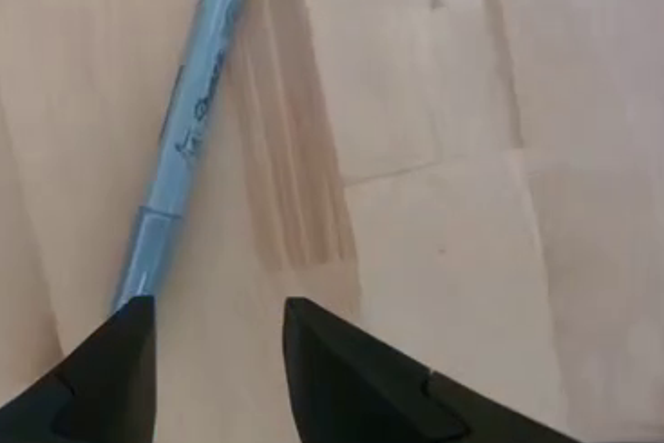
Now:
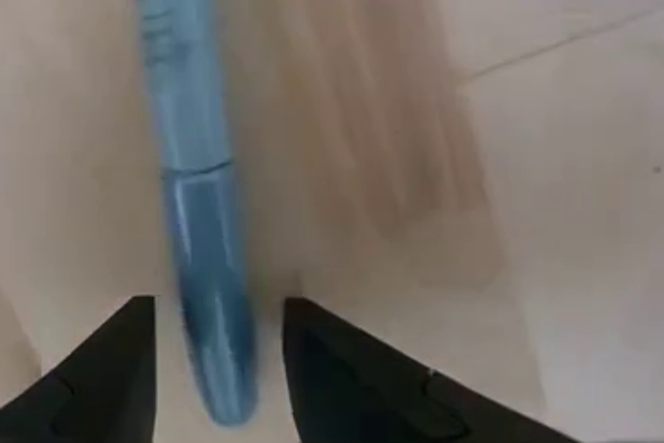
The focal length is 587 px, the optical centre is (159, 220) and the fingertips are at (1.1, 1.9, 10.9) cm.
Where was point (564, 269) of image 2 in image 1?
[395, 308]
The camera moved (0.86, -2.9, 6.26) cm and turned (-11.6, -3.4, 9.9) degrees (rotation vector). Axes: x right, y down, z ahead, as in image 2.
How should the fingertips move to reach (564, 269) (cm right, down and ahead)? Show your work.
Same point in image 1: (395, 308)
Lens distortion: small
Corrected for the turn = (395, 308) rotated by (11.6, 3.4, -9.9) degrees = (437, 144)
Shift in x = 437 - 564 = -127 px
Pixels from centre = 437 - 159 = 278 px
Depth = (focal length * move right - pixels from centre * move ahead) / shift = (587 * 0.86 - 278 * 6.26) / (-127) = (504.82 - 1740.28) / (-127) = -1235.46 / (-127) = 9.7 cm
Right of the camera = (x - centre x) * depth / focal length = (564 - 159) * 9.7 / 587 = 6.7 cm
Down from the camera = (y - centre y) * depth / focal length = (269 - 220) * 9.7 / 587 = 0.8 cm
From the fingertips = (right, down, depth) - fingertips = (6.7, 0.8, 9.7) - (1.1, 1.9, 10.9) = (5.6, -1.1, -1.2) cm
Between the fingers? no
